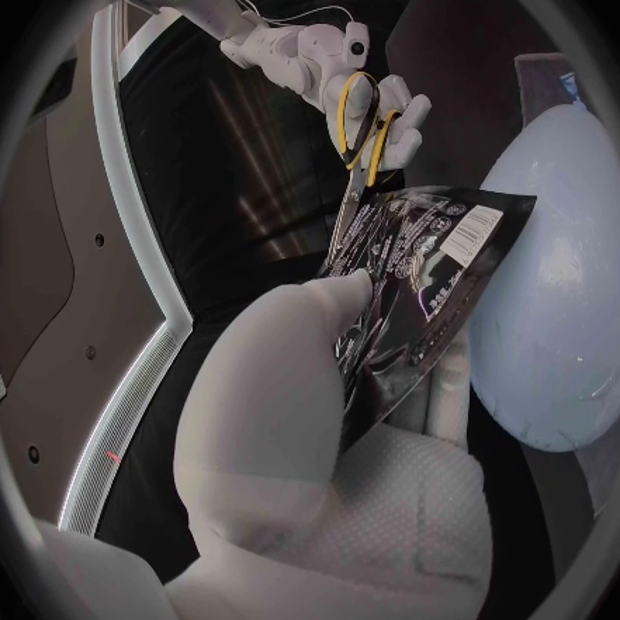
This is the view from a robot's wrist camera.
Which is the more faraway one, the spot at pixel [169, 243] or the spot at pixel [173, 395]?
The spot at pixel [169, 243].
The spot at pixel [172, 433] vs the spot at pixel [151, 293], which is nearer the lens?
The spot at pixel [172, 433].
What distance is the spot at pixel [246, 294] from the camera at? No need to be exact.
Roughly 1.3 m.
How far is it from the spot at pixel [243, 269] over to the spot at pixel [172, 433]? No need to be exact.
Roughly 0.9 m.
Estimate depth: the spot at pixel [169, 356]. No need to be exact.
Roughly 1.2 m.
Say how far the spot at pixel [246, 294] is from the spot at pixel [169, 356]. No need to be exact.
Roughly 0.7 m.
